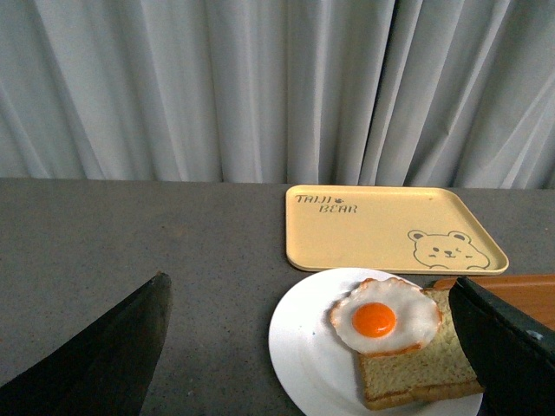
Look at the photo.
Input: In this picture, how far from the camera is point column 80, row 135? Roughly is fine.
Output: 62 centimeters.
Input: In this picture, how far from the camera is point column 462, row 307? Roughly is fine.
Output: 9 centimeters.
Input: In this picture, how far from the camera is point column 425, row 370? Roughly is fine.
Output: 30 centimeters.
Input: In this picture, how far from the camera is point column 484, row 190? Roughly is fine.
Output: 66 centimeters.
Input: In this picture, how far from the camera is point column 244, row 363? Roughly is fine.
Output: 35 centimeters.
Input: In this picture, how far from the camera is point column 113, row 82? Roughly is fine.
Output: 60 centimeters.
